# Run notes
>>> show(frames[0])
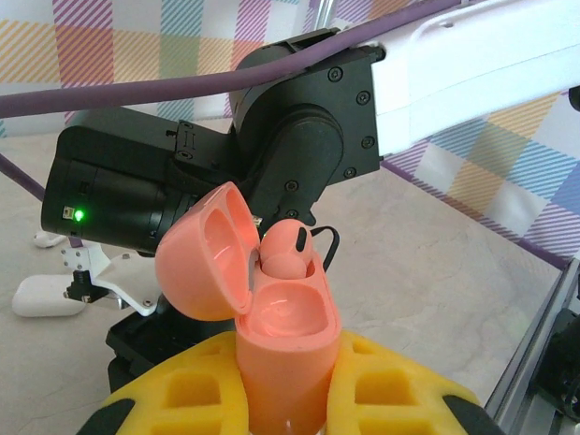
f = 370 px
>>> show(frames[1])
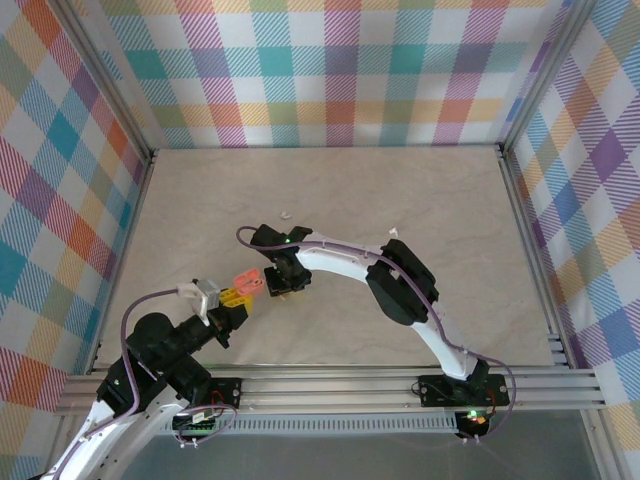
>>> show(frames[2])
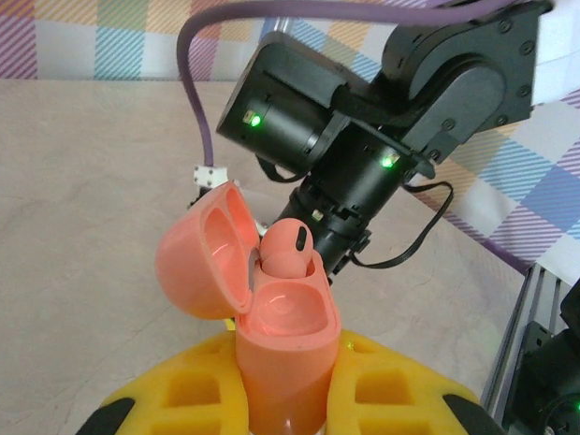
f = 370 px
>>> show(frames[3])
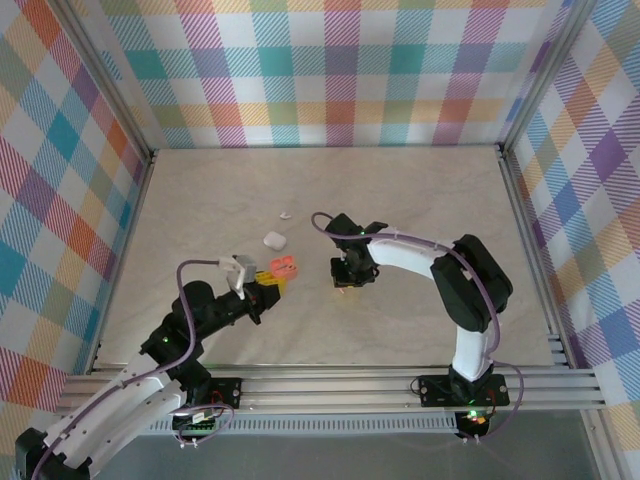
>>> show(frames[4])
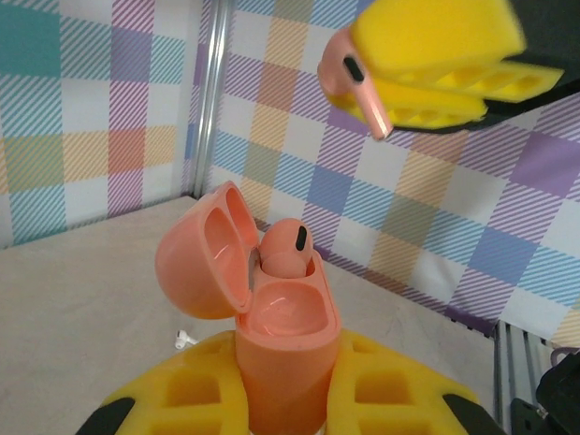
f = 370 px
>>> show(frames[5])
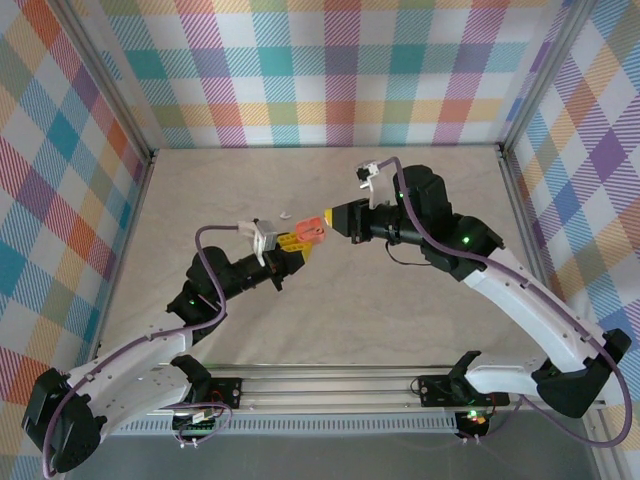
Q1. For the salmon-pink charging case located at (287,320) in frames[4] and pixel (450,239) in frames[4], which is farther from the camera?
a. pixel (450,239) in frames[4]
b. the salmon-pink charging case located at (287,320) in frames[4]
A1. a

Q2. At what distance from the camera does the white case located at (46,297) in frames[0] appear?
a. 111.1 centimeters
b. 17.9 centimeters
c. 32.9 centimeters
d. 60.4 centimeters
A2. c

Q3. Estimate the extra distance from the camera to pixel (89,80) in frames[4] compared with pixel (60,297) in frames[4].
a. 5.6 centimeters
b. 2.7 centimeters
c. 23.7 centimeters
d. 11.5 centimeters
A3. d

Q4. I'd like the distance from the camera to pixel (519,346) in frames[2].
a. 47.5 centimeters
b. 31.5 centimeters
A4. a

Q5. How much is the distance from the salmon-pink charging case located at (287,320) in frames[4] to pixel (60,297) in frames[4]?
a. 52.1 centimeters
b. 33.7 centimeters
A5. a

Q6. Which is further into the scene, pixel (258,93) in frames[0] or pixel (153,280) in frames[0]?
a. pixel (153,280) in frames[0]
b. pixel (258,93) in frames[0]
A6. a

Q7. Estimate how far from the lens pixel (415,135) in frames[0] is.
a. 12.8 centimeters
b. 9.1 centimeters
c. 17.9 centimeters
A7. c

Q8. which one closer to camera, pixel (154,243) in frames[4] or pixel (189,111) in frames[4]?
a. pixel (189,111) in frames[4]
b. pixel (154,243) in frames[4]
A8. b

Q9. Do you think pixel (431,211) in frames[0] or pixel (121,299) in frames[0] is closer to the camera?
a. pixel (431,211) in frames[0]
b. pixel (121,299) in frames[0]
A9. b

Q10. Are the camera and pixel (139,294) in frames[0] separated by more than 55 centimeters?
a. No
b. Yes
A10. a

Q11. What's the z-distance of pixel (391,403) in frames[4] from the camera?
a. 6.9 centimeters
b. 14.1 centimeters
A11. a

